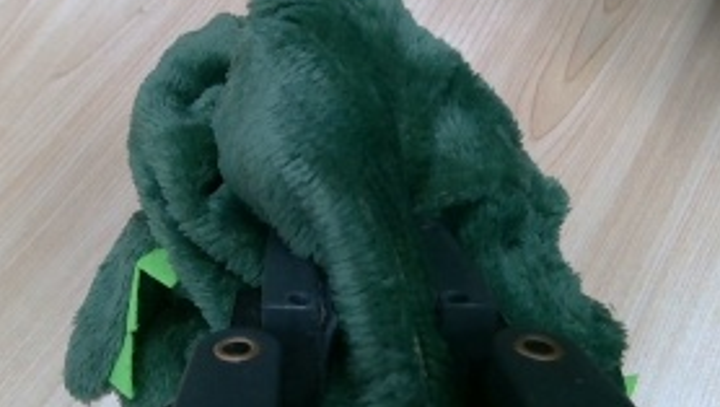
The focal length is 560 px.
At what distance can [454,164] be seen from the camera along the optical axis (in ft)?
0.372

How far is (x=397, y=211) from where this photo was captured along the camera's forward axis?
8.9 centimetres

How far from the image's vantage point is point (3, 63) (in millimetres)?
279

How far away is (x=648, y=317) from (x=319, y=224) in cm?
23.4

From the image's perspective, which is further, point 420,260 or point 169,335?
point 169,335

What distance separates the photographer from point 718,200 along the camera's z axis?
0.290 metres

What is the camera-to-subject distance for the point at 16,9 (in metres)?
0.290

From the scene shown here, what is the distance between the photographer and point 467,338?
0.083m

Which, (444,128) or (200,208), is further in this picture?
(444,128)

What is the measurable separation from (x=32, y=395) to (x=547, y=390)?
24.1 cm

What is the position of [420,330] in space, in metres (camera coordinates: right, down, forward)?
(0.008, 0.018, 0.081)

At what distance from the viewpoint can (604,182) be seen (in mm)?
288

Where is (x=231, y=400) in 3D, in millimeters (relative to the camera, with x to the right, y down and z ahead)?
(-15, 22, 62)

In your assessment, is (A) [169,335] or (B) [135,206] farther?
(B) [135,206]

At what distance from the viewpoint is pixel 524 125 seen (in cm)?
29.3

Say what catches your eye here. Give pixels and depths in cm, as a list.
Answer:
- green cloth (343, 177): 8.5 cm
